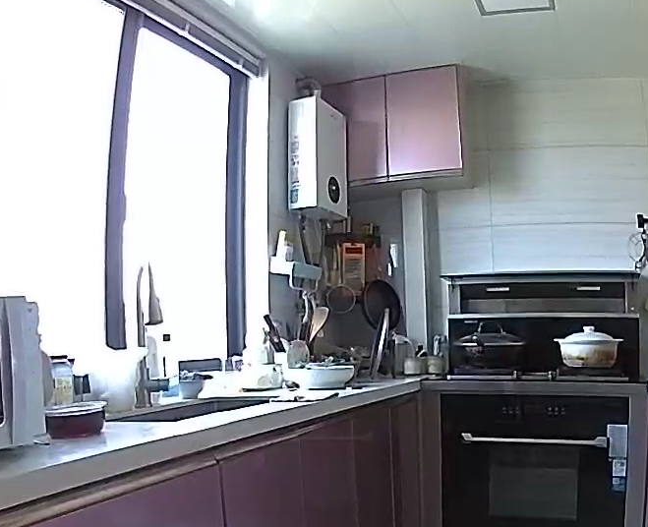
* **lens-to-point (291, 65) distance:** 9.2 feet
* **real distance point (280, 363) to point (249, 50):** 4.5 feet
* **farther target (point (280, 363), point (172, 510)):** point (280, 363)
* **point (425, 458) camera depth:** 7.6 feet
* **camera range to point (518, 370):** 7.9 feet
* **Distance (point (346, 228), point (425, 458)):** 4.1 feet
